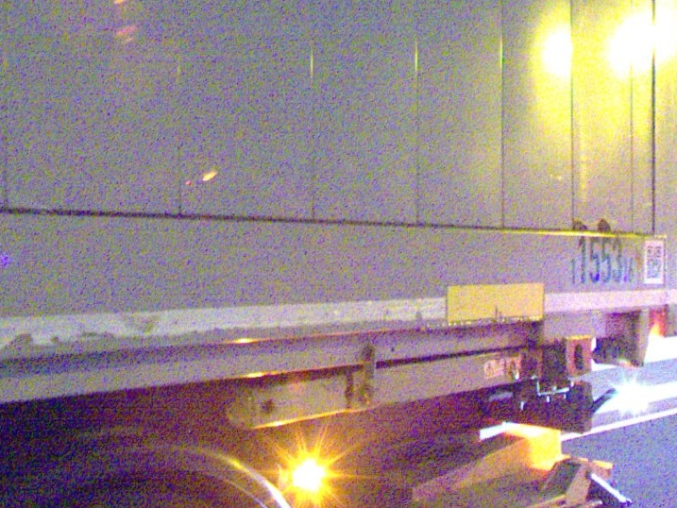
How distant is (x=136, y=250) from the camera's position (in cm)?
172

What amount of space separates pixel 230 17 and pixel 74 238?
0.55 metres

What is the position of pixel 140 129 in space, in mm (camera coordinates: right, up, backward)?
(-369, 221, -1697)

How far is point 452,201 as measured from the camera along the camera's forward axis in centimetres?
266

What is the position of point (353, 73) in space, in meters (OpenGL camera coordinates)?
(0.03, 0.44, -2.39)

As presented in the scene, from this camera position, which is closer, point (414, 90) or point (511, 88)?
point (414, 90)

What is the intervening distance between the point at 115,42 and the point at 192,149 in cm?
27

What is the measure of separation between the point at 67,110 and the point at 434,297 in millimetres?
1193

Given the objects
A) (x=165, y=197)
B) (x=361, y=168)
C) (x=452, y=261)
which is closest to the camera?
(x=165, y=197)

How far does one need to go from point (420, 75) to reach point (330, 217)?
21.3 inches

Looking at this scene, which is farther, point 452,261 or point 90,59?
point 452,261

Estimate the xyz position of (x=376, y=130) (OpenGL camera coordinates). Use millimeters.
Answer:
(90, 306, -2447)

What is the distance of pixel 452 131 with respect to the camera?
8.74 ft

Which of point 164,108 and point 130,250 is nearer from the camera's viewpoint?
point 130,250

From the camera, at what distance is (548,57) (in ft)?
9.91

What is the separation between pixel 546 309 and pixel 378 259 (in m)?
0.81

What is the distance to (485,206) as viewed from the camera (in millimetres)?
2782

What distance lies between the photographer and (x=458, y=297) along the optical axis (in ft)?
8.53

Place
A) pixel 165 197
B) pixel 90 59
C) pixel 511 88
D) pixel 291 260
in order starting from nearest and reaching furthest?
1. pixel 90 59
2. pixel 165 197
3. pixel 291 260
4. pixel 511 88

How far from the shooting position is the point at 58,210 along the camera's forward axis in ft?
5.18

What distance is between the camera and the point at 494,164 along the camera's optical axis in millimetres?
2805

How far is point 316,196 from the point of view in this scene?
2.13 m

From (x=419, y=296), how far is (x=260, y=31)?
837mm
